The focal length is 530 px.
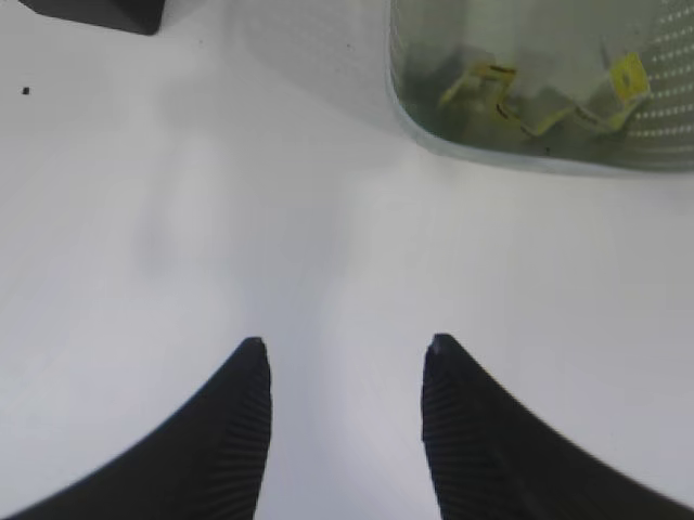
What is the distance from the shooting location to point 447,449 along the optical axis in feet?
0.32

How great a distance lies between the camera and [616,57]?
0.966 ft

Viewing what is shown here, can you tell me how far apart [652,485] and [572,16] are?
0.26 metres

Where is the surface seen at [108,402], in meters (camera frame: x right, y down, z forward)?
(-0.138, 0.094, 0.308)

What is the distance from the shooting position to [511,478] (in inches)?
2.64

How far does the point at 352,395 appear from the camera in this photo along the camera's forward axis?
0.30 meters

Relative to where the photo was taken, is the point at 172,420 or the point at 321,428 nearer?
the point at 172,420

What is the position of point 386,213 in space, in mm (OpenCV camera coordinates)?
(21, -14, 300)

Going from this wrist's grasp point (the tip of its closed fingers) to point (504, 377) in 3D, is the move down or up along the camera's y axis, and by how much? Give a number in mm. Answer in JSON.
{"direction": "down", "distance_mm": 52}

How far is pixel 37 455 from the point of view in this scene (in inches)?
12.24

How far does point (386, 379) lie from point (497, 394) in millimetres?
217

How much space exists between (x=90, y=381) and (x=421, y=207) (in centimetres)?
21.4

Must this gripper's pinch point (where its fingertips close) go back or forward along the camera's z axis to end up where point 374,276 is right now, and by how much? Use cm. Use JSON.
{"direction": "forward", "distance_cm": 17.9}

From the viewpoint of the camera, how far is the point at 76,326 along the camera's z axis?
308mm

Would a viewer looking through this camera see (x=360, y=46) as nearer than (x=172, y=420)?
No

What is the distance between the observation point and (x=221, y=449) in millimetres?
76

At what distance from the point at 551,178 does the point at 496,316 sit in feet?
0.27

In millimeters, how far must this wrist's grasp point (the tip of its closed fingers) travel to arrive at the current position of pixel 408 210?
187

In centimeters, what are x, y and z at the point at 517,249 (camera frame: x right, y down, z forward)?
(9.4, 0.6, 29.7)

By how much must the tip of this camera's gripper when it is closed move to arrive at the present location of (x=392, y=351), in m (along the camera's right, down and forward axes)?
(0.025, 0.038, 0.179)

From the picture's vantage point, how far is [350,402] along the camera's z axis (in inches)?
11.88

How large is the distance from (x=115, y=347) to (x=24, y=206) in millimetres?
97

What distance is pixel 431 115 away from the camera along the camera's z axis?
299 millimetres

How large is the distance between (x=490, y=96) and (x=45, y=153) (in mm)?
255
